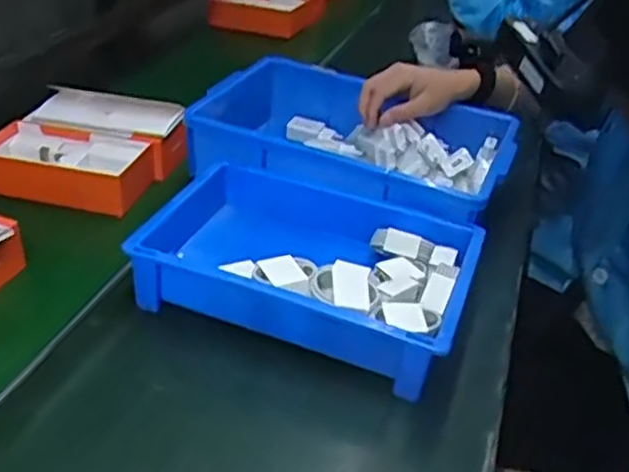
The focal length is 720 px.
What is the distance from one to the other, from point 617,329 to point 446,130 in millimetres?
334

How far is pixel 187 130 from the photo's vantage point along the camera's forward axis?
0.850 metres

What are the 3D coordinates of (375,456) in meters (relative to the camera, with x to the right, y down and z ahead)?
(0.048, 0.174, 0.570)

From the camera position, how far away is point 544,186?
5.154 ft

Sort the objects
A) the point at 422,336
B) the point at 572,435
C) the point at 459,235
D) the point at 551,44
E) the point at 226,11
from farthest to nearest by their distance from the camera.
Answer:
the point at 226,11 > the point at 572,435 > the point at 459,235 > the point at 422,336 > the point at 551,44

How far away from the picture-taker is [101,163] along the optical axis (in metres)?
0.896

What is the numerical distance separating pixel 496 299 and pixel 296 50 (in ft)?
3.127

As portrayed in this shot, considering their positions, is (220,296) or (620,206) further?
(620,206)

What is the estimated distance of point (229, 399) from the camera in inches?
23.53

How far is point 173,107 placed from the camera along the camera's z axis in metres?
0.926

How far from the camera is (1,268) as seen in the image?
0.717 metres

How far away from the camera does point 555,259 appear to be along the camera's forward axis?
1.054 metres

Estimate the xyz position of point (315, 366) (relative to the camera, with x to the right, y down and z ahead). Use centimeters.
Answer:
(0.1, 11.9, 65.8)

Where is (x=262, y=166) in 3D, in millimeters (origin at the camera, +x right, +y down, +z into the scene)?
(-61, -81, 841)

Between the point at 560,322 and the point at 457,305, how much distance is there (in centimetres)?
42.0

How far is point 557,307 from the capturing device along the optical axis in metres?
1.020

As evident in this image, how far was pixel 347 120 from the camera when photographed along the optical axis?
1.026 metres

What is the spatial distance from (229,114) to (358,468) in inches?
21.82

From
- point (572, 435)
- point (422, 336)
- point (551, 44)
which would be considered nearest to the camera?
point (551, 44)

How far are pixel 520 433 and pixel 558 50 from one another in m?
0.656

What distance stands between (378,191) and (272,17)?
0.781 meters

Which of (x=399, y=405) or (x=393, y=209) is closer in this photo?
(x=399, y=405)

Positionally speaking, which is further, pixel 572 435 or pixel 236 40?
pixel 236 40
